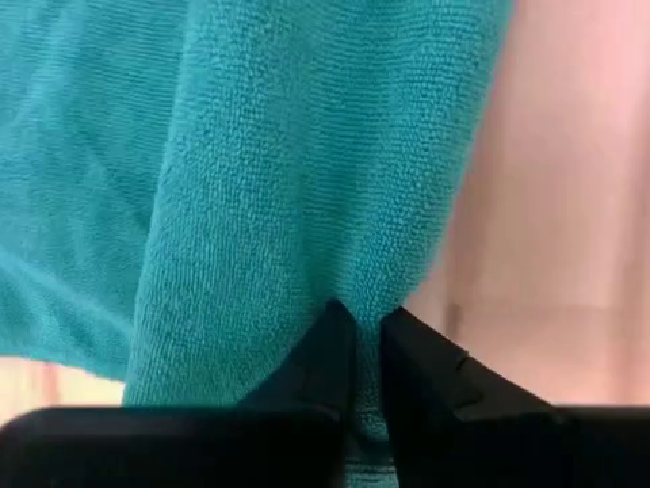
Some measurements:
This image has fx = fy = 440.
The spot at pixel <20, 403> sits 14.5 cm from the camera.
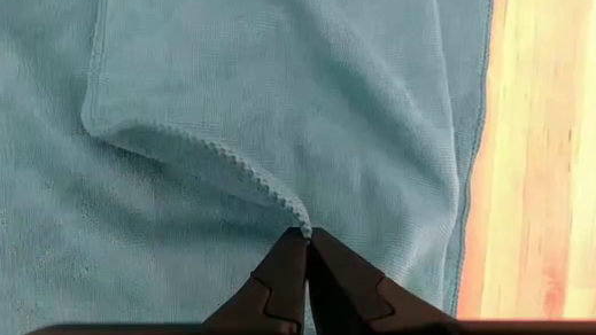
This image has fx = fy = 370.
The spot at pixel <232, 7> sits 14.5 cm from the camera.
